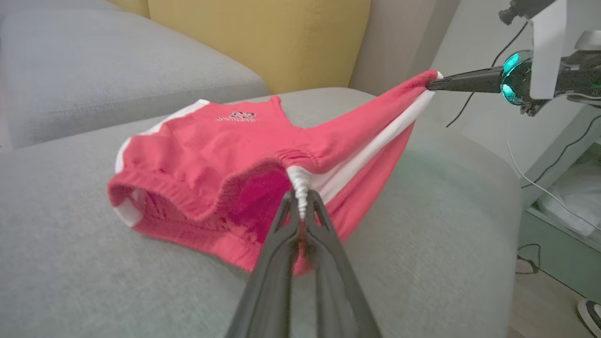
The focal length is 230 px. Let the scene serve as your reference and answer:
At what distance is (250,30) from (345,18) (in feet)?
0.98

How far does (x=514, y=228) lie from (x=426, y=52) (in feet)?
2.49

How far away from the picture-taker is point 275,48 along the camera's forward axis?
67.8 cm

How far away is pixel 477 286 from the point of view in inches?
8.25

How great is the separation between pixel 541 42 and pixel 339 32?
601mm

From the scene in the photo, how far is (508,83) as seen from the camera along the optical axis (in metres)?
0.23

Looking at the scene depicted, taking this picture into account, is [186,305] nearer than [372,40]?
Yes

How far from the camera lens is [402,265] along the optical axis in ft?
0.68

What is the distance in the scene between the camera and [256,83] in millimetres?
672

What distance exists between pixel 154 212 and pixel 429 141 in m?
0.44

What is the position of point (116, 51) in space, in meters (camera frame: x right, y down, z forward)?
(-0.441, -0.306, 0.529)

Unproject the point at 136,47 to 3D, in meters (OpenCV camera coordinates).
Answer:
(-0.421, -0.340, 0.571)

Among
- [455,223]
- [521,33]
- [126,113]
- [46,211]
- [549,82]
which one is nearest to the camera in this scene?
[46,211]

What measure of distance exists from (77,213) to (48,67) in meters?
0.50

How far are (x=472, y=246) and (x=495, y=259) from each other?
2.5 centimetres

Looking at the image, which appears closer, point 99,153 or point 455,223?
point 99,153

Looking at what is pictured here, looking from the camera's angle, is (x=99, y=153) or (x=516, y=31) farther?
(x=516, y=31)

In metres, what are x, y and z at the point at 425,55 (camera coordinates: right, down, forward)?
(0.453, -0.451, 0.818)

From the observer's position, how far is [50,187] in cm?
19.1

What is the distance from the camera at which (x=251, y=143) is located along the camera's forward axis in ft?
0.87

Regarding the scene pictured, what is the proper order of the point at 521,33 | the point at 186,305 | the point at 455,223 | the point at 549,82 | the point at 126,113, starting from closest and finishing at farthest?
the point at 186,305
the point at 549,82
the point at 455,223
the point at 126,113
the point at 521,33

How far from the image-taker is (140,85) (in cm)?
46.4

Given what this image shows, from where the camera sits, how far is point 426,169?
1.095 feet
